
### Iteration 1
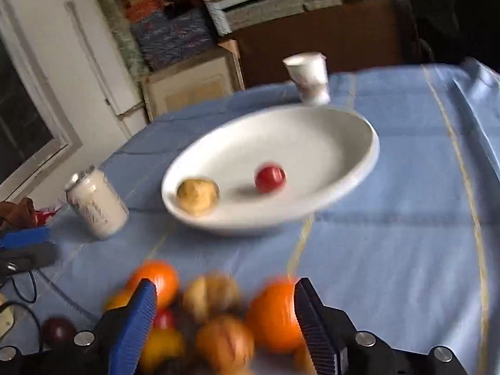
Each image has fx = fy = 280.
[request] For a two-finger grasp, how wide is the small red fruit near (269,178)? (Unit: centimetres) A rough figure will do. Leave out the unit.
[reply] 3
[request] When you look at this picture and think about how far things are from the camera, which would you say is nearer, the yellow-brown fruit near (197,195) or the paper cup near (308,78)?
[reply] yellow-brown fruit
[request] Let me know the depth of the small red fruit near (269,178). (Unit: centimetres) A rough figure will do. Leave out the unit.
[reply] 28

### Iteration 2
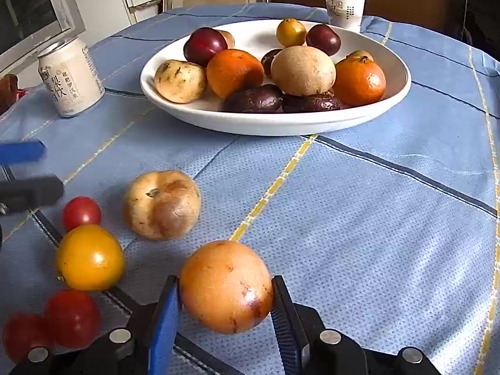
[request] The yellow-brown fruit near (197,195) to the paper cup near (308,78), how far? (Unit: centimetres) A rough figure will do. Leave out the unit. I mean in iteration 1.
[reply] 31
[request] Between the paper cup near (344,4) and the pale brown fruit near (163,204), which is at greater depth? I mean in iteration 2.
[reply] paper cup
